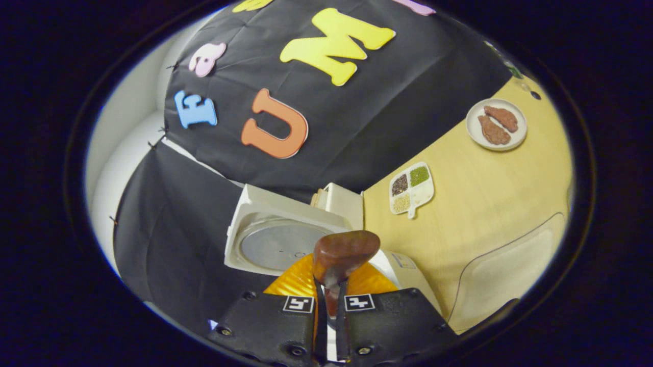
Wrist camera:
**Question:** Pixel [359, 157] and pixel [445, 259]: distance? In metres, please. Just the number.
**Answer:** 0.527

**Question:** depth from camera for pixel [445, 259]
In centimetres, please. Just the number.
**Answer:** 26.0

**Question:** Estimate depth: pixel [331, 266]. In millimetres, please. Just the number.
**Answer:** 76

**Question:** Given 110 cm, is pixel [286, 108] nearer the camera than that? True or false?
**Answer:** True.

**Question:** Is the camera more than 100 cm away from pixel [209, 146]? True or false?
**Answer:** False.

